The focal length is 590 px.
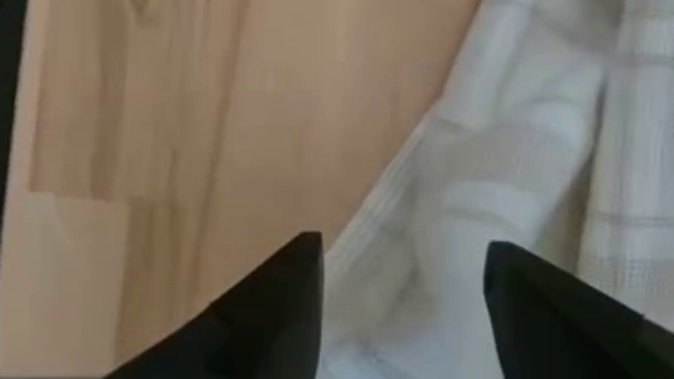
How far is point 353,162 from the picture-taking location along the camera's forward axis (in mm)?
180

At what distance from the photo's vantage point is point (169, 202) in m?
0.179

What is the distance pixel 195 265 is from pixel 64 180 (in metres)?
0.047

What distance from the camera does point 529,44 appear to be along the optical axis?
0.568ft

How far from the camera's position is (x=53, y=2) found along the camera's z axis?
0.176 metres

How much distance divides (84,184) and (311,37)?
8.2 centimetres

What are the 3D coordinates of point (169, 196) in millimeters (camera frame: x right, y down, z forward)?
(-50, 2, 179)

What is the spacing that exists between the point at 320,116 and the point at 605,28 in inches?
3.63

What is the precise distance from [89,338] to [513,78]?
0.148 metres

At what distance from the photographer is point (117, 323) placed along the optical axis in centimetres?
17.9

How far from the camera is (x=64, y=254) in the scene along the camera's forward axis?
178mm

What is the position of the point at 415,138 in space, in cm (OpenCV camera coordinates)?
(2.4, -1.6, 17.7)

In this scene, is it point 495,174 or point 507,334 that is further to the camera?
point 495,174

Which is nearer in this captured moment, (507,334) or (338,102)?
(507,334)

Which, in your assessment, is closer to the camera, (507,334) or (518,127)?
(507,334)

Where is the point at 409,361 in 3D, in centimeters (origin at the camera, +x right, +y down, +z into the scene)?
(2.0, 4.8, 16.6)

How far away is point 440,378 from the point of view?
0.542 ft

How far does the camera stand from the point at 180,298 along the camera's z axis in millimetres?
179

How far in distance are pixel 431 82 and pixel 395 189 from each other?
0.117 ft

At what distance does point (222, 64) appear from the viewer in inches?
7.01

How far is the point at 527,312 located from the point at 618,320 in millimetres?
14
